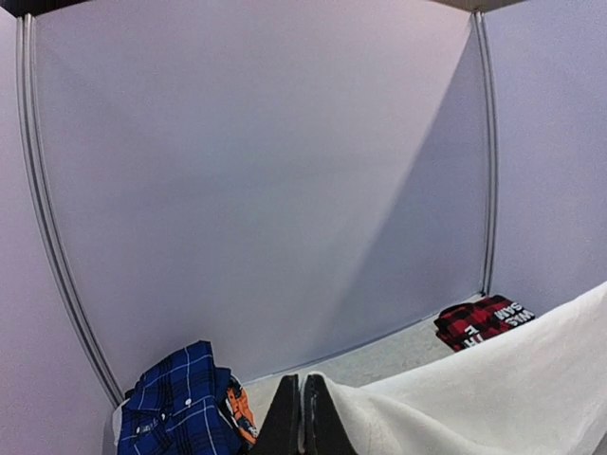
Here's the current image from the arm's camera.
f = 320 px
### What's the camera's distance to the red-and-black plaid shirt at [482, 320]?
78.1 centimetres

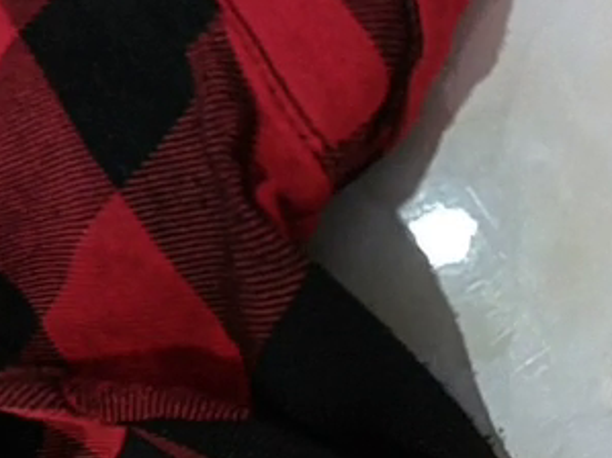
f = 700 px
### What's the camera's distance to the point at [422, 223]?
10.2 centimetres

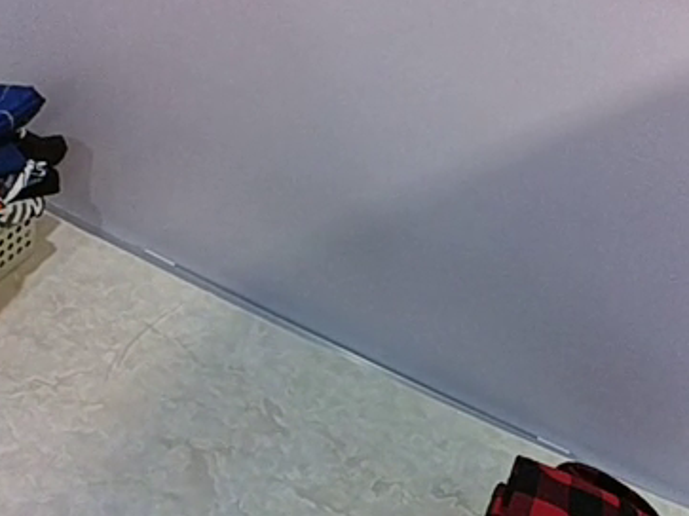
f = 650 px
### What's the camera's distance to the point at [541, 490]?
57.9 centimetres

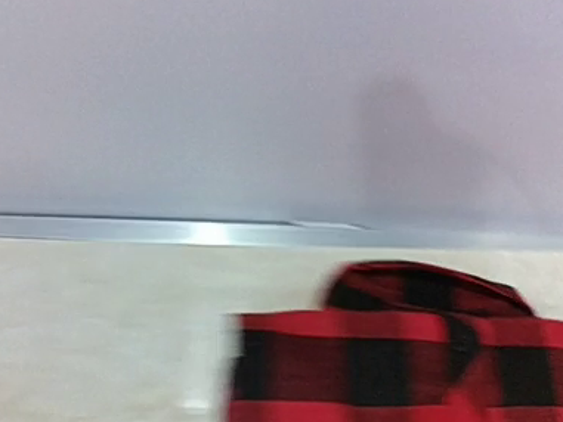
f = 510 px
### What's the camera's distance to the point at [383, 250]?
34.6 centimetres

